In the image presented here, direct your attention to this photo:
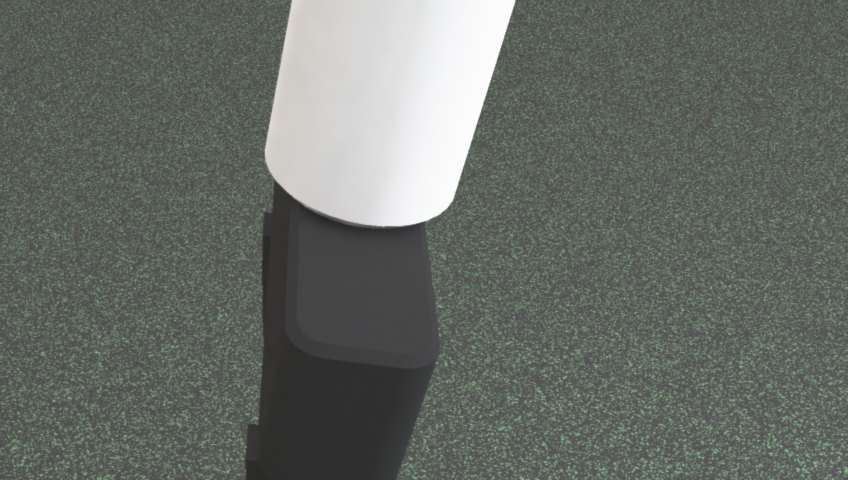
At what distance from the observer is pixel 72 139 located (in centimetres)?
178.0

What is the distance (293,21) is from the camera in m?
0.21

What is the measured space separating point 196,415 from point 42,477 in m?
0.15

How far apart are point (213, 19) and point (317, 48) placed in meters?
2.59

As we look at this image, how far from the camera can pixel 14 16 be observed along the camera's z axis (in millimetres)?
2720

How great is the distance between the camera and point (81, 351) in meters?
1.11

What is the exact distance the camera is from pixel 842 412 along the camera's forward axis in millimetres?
1009

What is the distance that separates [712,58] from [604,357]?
1383 mm

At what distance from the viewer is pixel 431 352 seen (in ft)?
0.66

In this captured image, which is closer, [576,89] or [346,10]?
[346,10]

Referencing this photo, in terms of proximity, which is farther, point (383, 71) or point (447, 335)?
point (447, 335)

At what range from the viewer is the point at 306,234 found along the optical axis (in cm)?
21.9

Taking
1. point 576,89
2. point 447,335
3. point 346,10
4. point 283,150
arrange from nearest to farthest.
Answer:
1. point 346,10
2. point 283,150
3. point 447,335
4. point 576,89

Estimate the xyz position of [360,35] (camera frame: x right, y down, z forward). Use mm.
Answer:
(-12, -38, 198)

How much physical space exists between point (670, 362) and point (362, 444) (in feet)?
3.05

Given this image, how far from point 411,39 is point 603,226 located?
125.9 cm

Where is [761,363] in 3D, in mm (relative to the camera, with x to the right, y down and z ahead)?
(342, 125, 1094)

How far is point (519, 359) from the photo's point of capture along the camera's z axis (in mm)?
1101

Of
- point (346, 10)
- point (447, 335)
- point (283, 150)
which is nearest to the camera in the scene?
point (346, 10)

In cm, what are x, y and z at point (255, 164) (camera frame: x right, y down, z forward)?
(-26.0, -11.7, 166.4)

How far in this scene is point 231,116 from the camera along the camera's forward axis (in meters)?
1.90

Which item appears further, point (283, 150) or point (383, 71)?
point (283, 150)

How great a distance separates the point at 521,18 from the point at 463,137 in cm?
255.5
